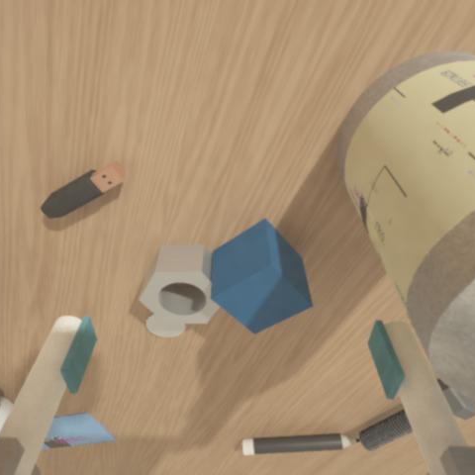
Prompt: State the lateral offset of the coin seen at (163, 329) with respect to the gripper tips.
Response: left by 4 cm

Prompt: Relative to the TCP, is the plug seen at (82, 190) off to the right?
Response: no

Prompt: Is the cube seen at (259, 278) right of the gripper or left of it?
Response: right

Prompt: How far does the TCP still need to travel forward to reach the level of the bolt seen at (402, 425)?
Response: about 5 cm

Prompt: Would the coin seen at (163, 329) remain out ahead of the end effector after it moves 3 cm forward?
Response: yes

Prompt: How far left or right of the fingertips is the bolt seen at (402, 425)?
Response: right by 13 cm

